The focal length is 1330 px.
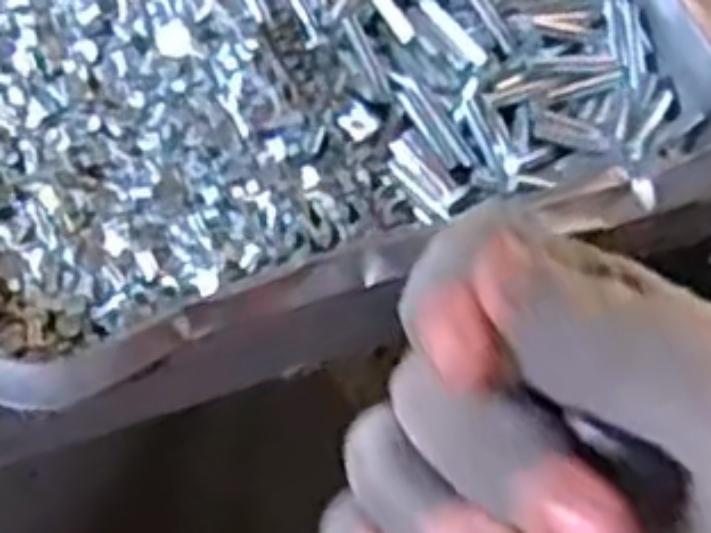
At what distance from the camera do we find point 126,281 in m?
0.36

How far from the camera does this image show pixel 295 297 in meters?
0.36

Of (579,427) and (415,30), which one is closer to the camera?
(579,427)

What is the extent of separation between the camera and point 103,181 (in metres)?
0.37

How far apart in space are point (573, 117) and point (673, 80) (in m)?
0.03

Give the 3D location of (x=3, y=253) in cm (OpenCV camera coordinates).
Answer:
(-9.4, -0.3, 35.1)

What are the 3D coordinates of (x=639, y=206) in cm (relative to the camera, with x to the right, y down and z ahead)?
(8.1, -1.7, 38.5)

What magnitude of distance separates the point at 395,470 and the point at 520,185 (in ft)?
0.52

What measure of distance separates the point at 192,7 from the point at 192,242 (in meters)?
0.08

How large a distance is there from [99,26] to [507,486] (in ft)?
0.73

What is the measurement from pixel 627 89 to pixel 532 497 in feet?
0.70

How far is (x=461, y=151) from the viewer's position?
402 mm

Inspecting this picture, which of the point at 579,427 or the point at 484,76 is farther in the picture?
the point at 484,76

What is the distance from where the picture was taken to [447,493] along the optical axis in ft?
0.78

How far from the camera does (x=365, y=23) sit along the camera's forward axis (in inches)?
16.15

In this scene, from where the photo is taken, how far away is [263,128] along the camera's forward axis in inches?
15.36

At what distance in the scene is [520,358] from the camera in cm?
22.9

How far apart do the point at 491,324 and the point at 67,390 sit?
143 millimetres

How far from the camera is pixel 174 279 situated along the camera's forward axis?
0.36m

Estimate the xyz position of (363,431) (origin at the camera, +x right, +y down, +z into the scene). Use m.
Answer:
(0.001, 0.032, 0.259)
